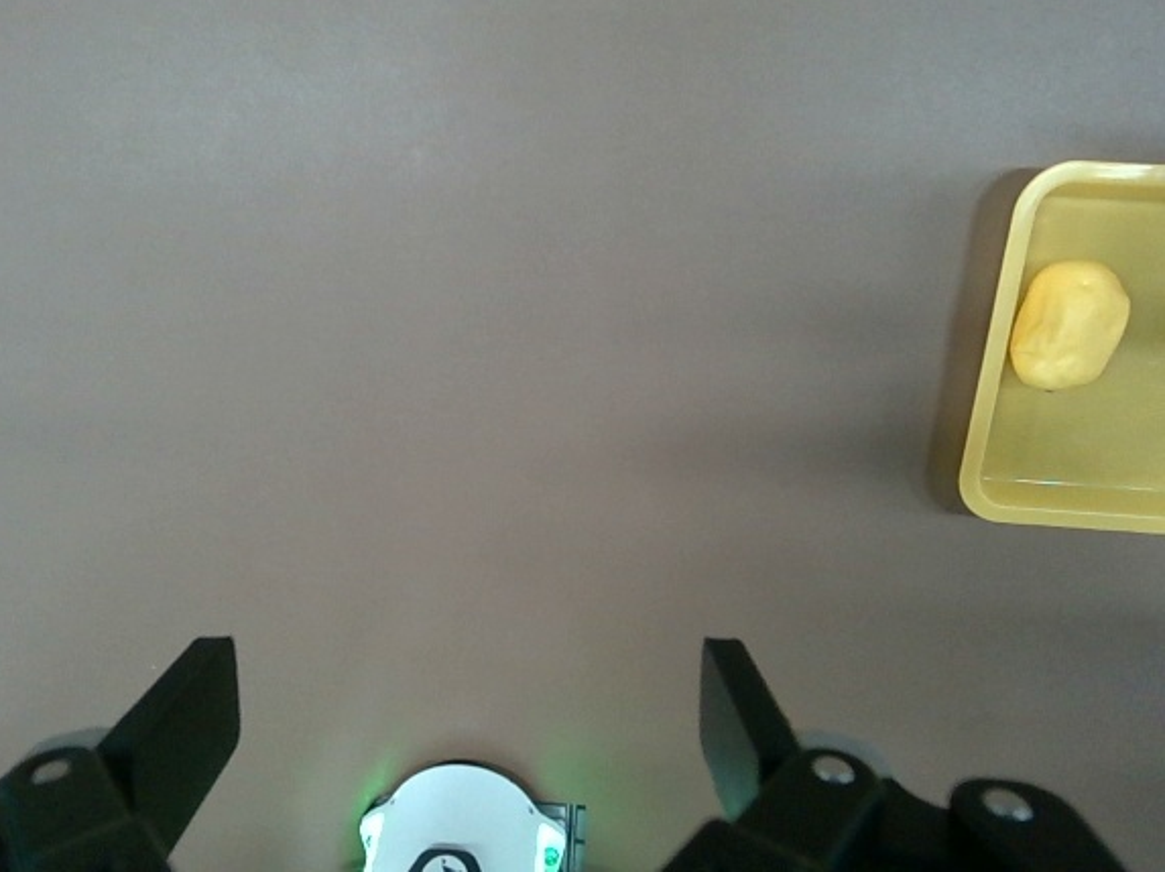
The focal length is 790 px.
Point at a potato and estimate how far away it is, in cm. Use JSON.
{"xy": [1066, 326], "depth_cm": 53.2}
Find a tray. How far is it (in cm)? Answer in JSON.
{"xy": [1005, 488], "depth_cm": 59.8}
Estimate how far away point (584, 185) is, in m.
0.577
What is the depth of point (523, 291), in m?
0.600
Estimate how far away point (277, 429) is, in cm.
64.4
